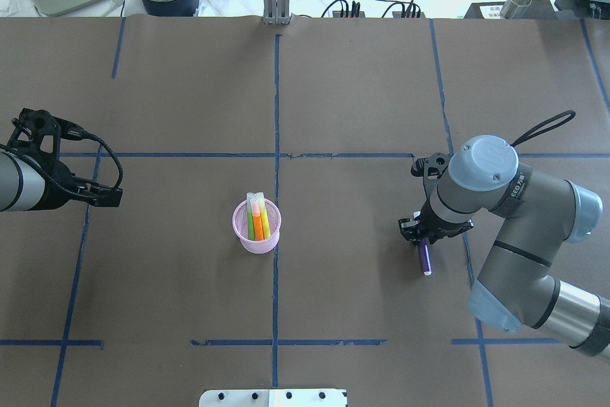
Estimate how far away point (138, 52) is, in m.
0.986
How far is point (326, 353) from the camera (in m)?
0.753
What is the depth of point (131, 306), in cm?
77.7
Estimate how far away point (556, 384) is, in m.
0.735
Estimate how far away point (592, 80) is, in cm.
97.8
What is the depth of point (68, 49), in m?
0.996
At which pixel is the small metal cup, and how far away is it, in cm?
(512, 8), 107.4 cm
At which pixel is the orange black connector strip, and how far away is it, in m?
(348, 13), 1.122 m
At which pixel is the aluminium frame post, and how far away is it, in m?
(275, 11), 0.994 m
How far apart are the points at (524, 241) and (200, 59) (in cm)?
81.1
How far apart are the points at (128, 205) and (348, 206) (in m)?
0.477
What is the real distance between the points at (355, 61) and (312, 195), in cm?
37.8
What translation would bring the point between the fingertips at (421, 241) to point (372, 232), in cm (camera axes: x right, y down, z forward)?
-10.0, -1.8, 1.4
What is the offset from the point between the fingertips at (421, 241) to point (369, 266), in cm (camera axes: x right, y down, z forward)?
-11.3, 5.1, -1.4
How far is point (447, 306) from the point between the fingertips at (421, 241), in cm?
13.7
